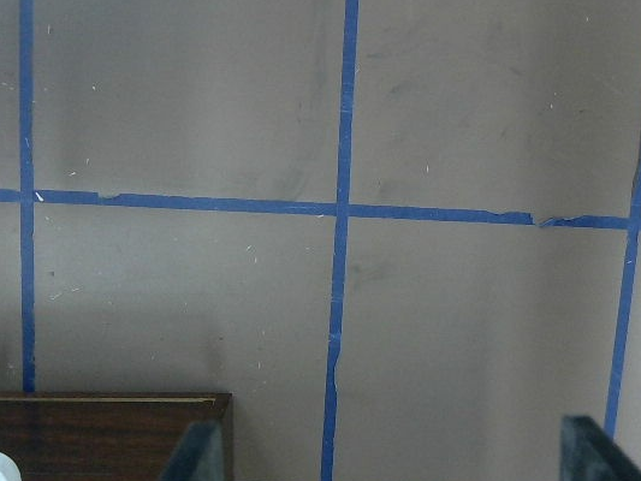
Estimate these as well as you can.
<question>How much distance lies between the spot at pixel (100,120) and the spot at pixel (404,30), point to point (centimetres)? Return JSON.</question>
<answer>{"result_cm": 24}</answer>
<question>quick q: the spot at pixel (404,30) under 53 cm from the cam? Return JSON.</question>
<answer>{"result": true}</answer>
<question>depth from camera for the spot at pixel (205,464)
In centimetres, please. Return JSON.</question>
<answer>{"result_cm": 13}</answer>
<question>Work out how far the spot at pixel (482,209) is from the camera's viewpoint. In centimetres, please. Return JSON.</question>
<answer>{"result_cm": 44}</answer>
